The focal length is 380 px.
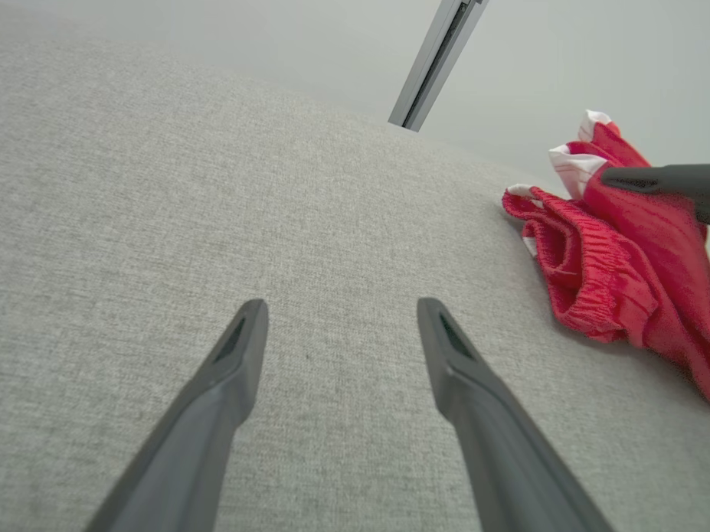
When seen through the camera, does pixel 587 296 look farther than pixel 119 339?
Yes

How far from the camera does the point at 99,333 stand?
12.4 cm

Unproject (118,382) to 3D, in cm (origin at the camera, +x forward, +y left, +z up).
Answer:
(11.6, 7.5, -3.7)

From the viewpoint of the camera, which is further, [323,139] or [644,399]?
[323,139]

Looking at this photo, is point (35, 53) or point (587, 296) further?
point (35, 53)

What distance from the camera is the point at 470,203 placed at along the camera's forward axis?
0.956ft

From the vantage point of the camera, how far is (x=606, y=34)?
64.1cm

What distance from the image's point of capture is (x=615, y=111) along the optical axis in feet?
2.389

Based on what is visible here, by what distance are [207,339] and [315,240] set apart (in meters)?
0.078

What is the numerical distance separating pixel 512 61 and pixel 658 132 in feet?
1.214

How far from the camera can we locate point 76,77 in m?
0.231

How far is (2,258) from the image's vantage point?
0.424 feet

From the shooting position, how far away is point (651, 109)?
73.2cm

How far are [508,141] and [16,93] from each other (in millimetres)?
769

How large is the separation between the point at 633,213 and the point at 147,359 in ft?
0.811

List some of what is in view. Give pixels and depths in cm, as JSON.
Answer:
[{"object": "garment", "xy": [635, 266], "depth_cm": 20.3}]

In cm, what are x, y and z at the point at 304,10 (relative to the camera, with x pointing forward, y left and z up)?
(59.9, 7.9, 40.1)

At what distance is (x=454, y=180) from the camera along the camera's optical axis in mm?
317
